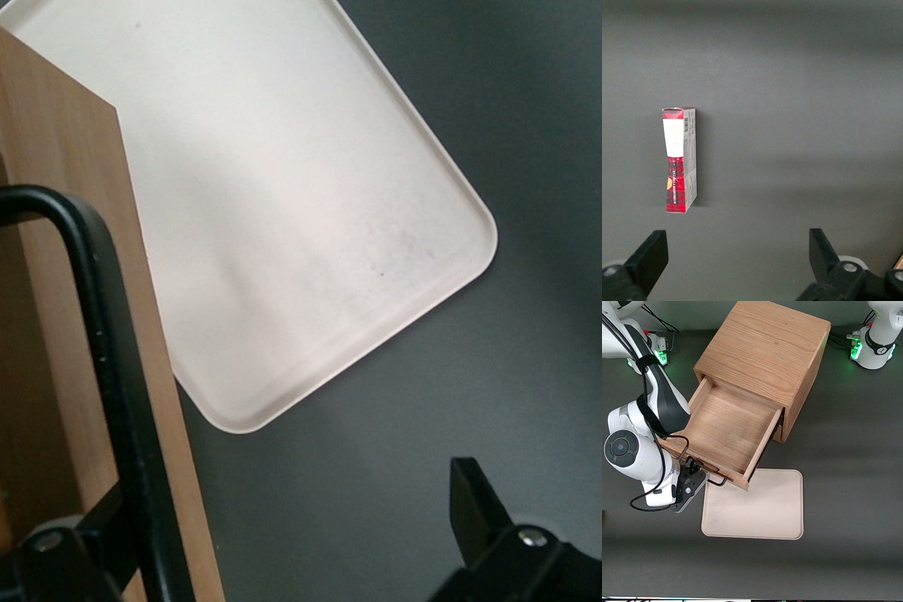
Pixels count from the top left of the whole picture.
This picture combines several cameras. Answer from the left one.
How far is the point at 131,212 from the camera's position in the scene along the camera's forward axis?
22.2 cm

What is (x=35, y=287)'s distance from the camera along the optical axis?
0.149 meters

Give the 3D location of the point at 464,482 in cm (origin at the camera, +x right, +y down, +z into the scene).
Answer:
(4.1, 4.5, 11.7)

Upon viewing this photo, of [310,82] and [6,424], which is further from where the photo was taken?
[310,82]

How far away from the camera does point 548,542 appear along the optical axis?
9.0 cm

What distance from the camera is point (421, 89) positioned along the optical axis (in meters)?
0.353

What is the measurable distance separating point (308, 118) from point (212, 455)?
0.919 feet

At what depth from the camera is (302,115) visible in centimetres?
36.8

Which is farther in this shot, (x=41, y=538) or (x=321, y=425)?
(x=321, y=425)

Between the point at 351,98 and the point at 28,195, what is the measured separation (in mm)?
288

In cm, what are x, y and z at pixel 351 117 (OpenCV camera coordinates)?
(3.9, -13.9, 36.2)

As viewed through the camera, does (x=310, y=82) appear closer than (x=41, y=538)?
No

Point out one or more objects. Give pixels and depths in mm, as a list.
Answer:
- handle (114, 376): 121 mm
- tray (265, 189): 377 mm

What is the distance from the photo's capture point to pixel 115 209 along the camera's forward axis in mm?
209

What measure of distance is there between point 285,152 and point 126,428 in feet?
0.960

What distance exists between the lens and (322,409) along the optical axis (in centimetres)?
38.6

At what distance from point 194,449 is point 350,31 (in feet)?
1.148

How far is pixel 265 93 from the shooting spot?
1.218ft
